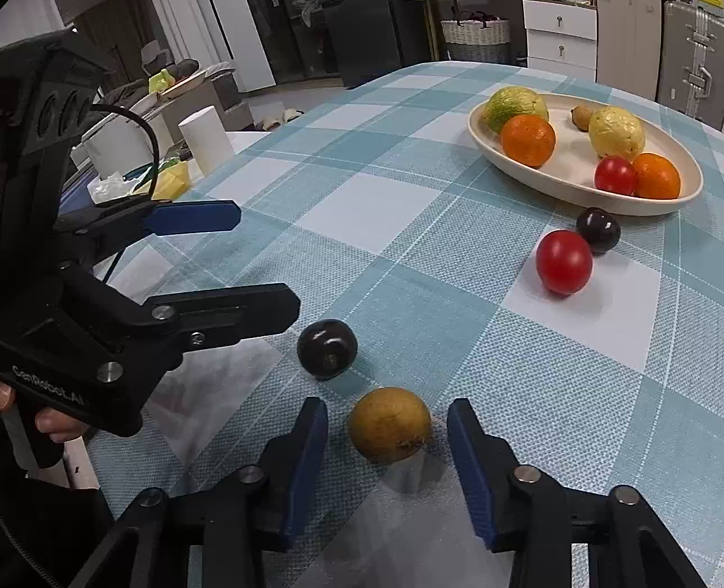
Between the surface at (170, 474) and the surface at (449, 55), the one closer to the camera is the surface at (170, 474).
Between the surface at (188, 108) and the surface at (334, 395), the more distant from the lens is the surface at (188, 108).
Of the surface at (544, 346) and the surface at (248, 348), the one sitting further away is the surface at (248, 348).
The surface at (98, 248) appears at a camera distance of 14 centimetres.
